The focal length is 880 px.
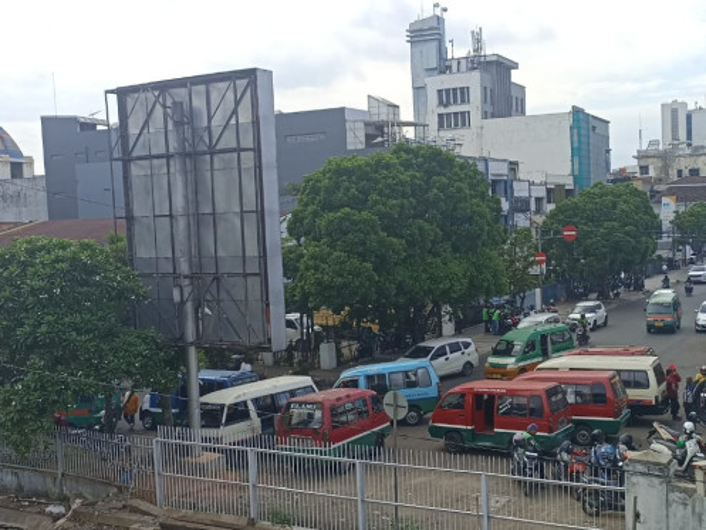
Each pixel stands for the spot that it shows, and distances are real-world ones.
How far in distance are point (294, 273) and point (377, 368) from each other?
5.91 metres

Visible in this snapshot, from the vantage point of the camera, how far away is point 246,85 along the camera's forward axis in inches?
606

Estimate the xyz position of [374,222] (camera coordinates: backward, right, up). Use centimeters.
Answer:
(-2464, 61, 120)

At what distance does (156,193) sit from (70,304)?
2527 millimetres

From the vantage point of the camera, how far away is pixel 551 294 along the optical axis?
4555 centimetres

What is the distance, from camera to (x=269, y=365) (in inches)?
1130

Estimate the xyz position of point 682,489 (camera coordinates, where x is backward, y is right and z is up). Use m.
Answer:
(-9.74, 3.76, -2.57)

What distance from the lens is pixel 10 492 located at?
16245 millimetres

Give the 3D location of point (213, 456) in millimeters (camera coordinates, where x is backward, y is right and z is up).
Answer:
(-13524, -2093, -2902)

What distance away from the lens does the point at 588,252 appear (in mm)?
42164

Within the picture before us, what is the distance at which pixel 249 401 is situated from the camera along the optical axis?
17.2 m

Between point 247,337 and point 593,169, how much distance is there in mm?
62535

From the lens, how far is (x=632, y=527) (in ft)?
32.9

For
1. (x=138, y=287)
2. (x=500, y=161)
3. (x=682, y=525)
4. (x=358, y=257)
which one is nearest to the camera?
(x=682, y=525)

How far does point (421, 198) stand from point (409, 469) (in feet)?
53.4

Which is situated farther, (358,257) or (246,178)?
(358,257)

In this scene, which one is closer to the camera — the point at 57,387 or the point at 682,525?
the point at 682,525

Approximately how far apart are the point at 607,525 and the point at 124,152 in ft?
36.9

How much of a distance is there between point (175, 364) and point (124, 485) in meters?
3.26

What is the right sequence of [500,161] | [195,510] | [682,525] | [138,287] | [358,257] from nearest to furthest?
1. [682,525]
2. [195,510]
3. [138,287]
4. [358,257]
5. [500,161]

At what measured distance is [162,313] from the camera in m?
16.9

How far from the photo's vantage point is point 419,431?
1898 cm

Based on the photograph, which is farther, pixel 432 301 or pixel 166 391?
pixel 432 301
